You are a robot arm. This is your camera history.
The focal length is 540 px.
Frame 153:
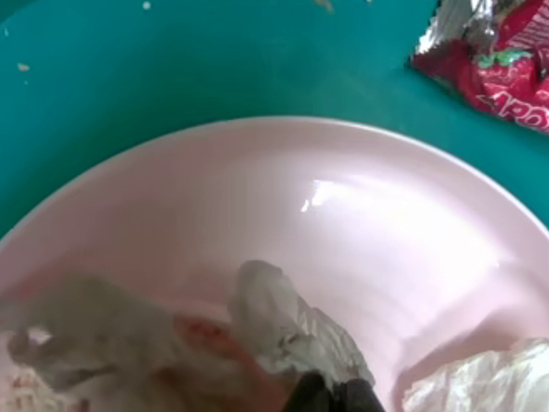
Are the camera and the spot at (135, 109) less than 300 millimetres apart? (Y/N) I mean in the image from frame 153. Y
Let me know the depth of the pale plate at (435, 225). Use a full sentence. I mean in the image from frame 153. Seen from the camera, the pale plate at (435, 225) lies at a depth of 146 millimetres.
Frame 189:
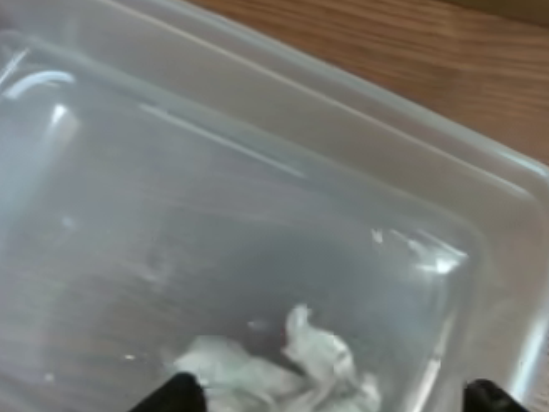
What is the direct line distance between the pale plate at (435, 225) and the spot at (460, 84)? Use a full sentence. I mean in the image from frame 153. As the crow flies, the pale plate at (435, 225) to the spot at (460, 84) is 39 millimetres.
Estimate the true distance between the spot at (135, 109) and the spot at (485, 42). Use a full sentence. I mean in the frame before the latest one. The distance from the spot at (135, 109) to the spot at (485, 42) is 93 millimetres.
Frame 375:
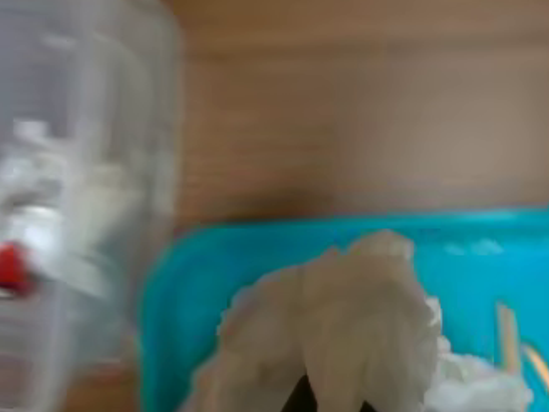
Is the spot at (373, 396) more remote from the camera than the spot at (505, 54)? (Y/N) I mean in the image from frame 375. N
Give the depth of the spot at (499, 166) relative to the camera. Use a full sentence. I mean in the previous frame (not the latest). The estimated depth of the spot at (499, 166) from the camera is 190 millimetres.
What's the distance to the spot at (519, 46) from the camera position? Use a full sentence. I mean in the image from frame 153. From where the picture was taken, the spot at (519, 46) is about 121 millimetres away.
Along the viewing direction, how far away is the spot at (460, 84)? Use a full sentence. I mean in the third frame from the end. Seen from the camera, the spot at (460, 84) lies at a depth of 135 millimetres.
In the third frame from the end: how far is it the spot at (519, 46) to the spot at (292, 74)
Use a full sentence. The segment joining the spot at (519, 46) and the spot at (292, 74) has a length of 61 millimetres.
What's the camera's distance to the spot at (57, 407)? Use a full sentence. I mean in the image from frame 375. The photo places the spot at (57, 407) at a depth of 299 millimetres.
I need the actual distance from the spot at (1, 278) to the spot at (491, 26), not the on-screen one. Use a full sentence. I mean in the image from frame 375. The segment joining the spot at (1, 278) and the spot at (491, 26) has a length of 277 millimetres.
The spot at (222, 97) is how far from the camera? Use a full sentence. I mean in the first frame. The camera's distance to the spot at (222, 97) comes out to 154 millimetres.
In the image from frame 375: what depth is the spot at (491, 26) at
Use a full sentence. The camera sees the spot at (491, 26) at a depth of 264 millimetres.
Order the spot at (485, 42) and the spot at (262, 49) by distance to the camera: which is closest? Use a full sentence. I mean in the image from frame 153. Comparing the spot at (485, 42) and the spot at (262, 49), the smaller distance from the camera belongs to the spot at (485, 42).
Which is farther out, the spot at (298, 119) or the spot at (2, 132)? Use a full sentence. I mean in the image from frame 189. Between the spot at (298, 119) and the spot at (2, 132), the object deeper in the scene is the spot at (2, 132).
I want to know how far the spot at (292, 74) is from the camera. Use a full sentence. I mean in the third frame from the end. From the lens, the spot at (292, 74) is about 153 millimetres away.
